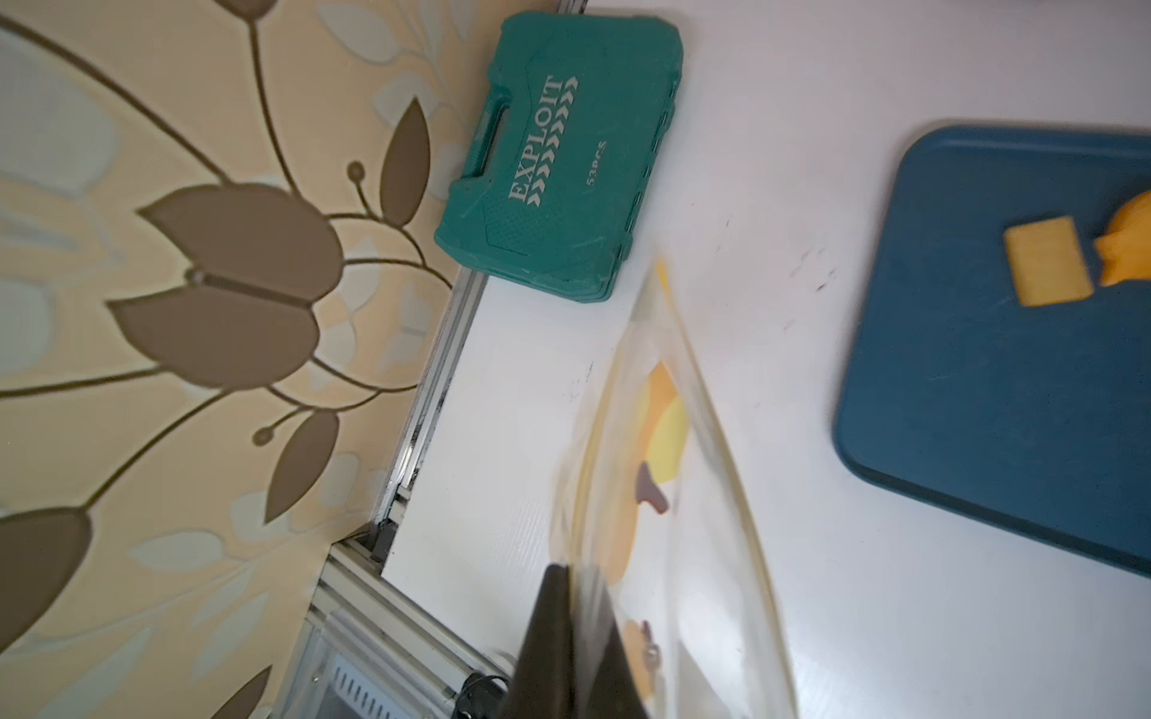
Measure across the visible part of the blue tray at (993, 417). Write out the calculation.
True size ~ 27.6 cm
Edges: (992, 126), (992, 523)
Size in pixels = 523 - 126 = 397 px
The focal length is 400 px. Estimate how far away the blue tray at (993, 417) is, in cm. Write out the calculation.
Depth = focal length * true size / size in pixels = 400 * 27.6 / 397 = 27.8 cm
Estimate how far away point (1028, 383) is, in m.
0.284
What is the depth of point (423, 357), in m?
0.486
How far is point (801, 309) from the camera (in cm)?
33.8
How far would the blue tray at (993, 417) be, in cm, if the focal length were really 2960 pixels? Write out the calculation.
Depth = focal length * true size / size in pixels = 2960 * 27.6 / 397 = 205.8 cm
